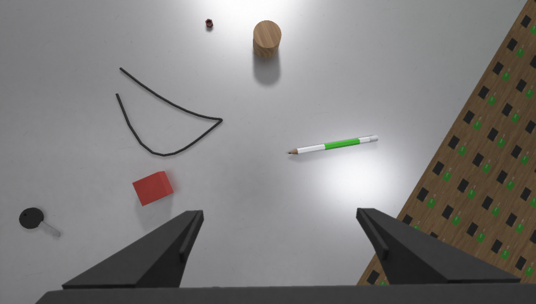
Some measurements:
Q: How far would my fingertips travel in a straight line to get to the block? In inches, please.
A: 9.4 inches
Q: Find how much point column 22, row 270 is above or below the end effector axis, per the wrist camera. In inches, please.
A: 7.0 inches down
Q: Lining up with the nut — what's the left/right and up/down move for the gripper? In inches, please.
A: 3.5 inches to the left; 5.1 inches up
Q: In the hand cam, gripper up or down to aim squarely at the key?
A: down
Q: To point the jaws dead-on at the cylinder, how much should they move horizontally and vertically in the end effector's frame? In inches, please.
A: 0.3 inches to the left; 4.1 inches up
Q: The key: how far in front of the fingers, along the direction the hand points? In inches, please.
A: 6.3 inches
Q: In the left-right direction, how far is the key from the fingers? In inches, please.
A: 12.0 inches to the left
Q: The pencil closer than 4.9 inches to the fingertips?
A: no
